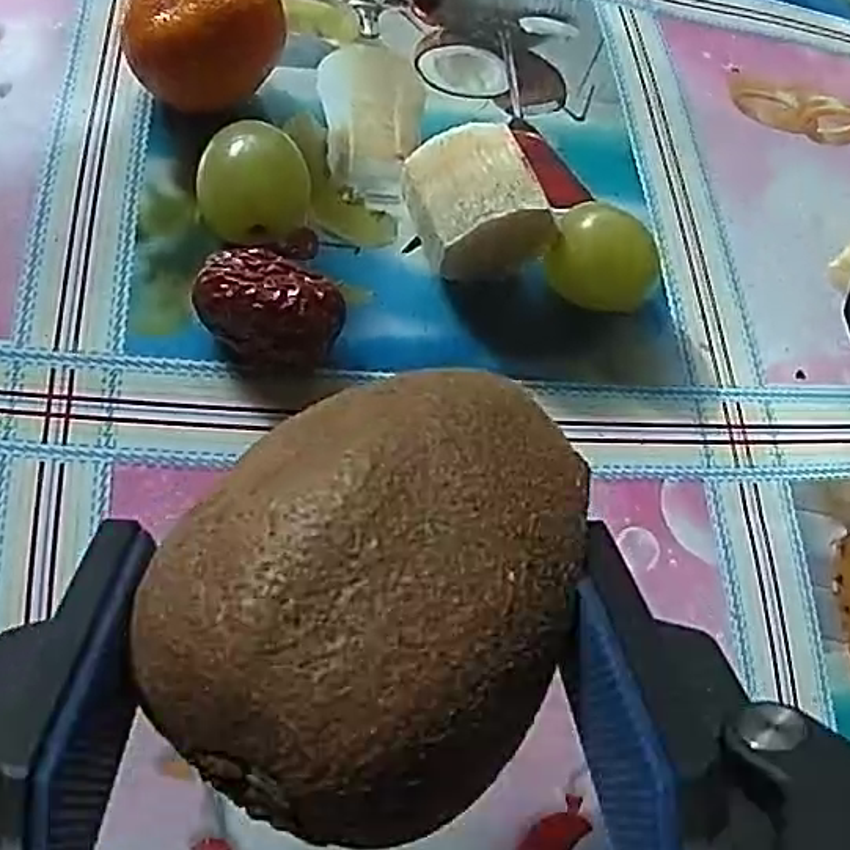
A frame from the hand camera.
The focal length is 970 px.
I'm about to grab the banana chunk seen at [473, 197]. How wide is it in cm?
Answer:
2.7 cm
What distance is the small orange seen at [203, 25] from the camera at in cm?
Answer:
19.9 cm
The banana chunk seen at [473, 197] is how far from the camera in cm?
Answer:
19.4 cm
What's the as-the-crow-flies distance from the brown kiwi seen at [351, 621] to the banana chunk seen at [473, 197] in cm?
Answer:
11.7 cm
